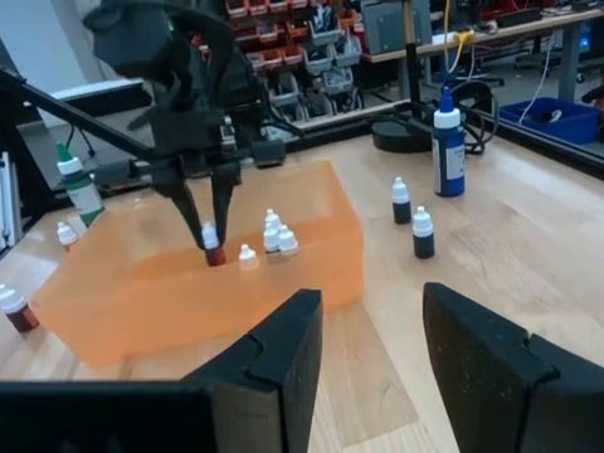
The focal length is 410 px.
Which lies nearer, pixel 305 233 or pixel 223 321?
pixel 223 321

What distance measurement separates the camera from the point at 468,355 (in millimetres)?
76

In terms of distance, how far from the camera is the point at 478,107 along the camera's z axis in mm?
711

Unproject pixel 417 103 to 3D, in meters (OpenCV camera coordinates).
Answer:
(0.181, -0.192, 0.627)

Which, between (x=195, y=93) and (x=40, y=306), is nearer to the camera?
(x=40, y=306)

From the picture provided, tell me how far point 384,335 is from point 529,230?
0.608 ft

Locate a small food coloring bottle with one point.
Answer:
(214, 256)

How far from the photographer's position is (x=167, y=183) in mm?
391

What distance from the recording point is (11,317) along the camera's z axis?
15.54 inches

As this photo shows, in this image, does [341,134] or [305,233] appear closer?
[305,233]

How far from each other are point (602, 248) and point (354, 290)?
0.210 m

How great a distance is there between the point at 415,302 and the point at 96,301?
0.763 feet

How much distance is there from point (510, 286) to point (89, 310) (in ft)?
1.023

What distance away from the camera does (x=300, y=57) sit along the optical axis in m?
2.120

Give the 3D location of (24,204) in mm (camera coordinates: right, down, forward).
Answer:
(-439, -35, 681)

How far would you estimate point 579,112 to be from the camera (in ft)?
7.701

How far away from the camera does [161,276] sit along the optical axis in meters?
0.442

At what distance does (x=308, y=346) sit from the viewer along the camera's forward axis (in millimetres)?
77
